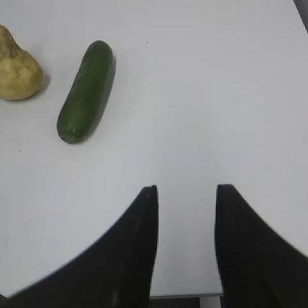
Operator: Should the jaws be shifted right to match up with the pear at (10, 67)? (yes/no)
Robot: no
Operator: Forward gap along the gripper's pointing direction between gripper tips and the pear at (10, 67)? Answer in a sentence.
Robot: The approach-axis offset between the TCP and the pear at (10, 67) is 0.294 meters.
